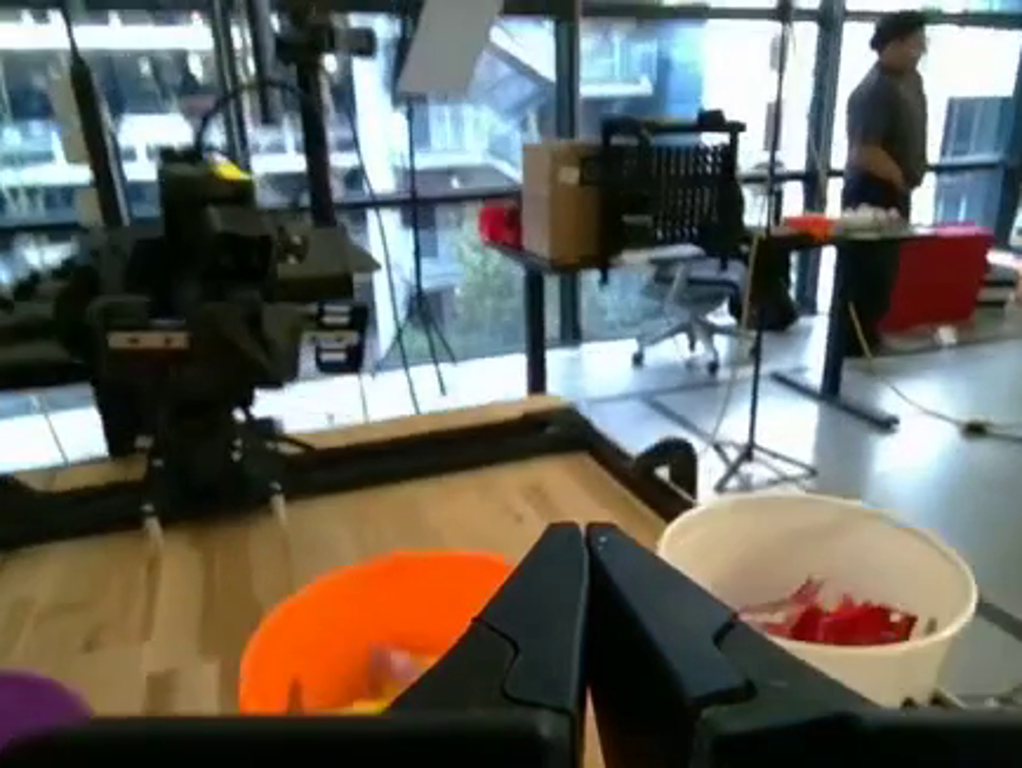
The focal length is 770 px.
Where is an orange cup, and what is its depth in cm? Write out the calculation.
Position in the image: (401, 601)
Opposite edges: (241, 688), (502, 557)
Span in the image = sqrt((502 - 241)^2 + (688 - 557)^2) = 292 px
Physical span ≈ 13.7 cm
Distance = focal length * physical span / span in the image = 770 * 13.7 / 292 = 36.1 cm
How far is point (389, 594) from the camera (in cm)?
38.6
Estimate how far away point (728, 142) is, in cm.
244.2
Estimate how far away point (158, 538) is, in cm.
65.3
